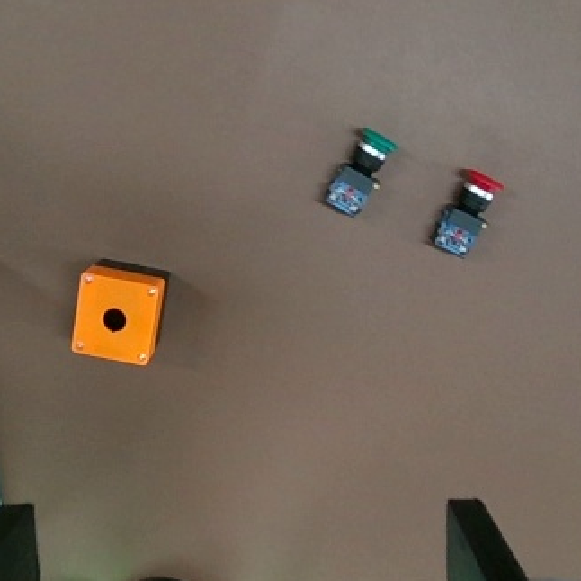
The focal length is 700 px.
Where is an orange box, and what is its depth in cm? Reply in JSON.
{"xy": [123, 294], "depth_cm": 63.7}
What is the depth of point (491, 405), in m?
0.718
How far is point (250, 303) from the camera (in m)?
0.699
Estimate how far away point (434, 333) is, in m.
0.703
